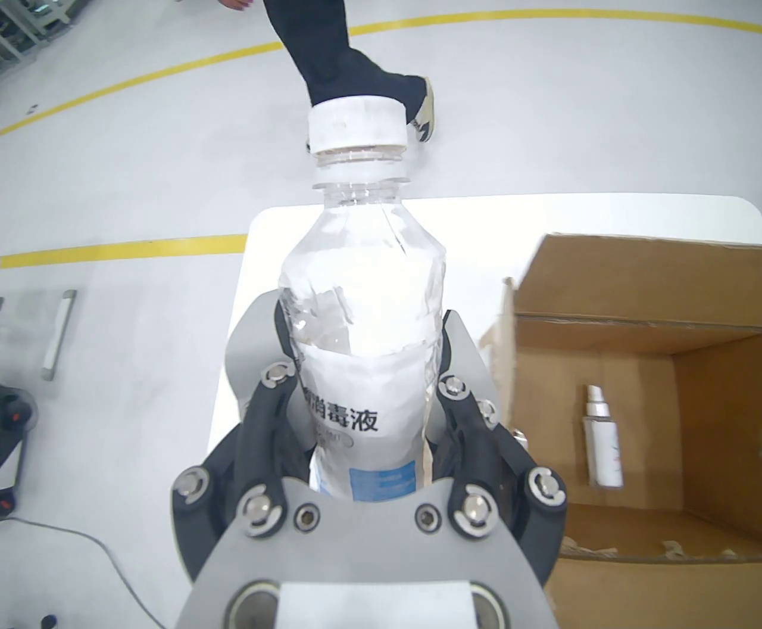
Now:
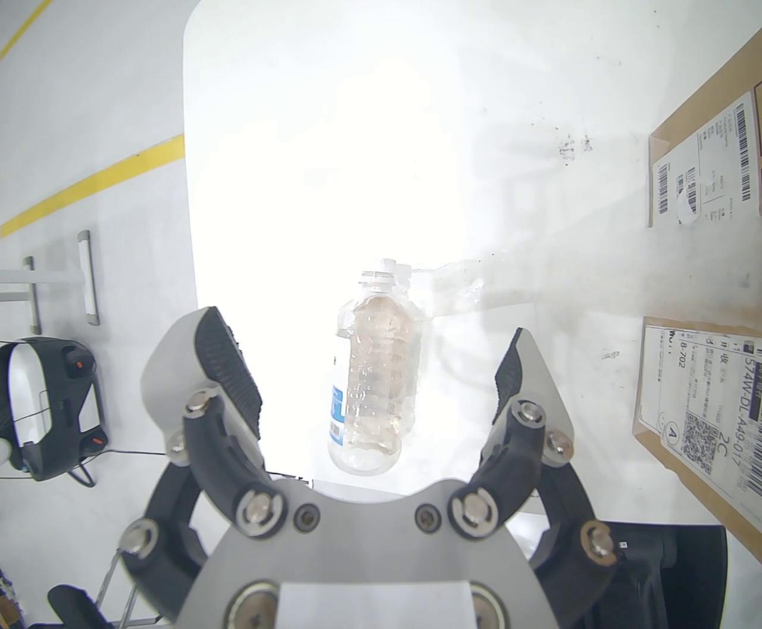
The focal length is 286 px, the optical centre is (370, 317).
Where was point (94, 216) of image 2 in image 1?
[86, 280]
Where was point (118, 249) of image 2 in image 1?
[100, 314]
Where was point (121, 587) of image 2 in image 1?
out of view
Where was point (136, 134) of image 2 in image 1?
[154, 226]
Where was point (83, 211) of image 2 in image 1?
[76, 273]
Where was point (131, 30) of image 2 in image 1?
[174, 147]
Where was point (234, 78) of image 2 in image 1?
[278, 262]
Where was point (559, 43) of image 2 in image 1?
[442, 291]
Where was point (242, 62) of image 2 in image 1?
[284, 255]
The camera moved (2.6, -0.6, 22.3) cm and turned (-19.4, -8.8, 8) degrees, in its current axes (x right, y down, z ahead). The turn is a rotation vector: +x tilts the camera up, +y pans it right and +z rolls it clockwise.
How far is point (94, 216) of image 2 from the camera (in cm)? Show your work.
Same point in image 1: (86, 280)
Lens distortion: too large to triangulate
Estimated depth ~ 132.9 cm
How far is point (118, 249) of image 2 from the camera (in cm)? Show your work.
Same point in image 1: (100, 314)
Lens distortion: too large to triangulate
Estimated depth ~ 129.4 cm
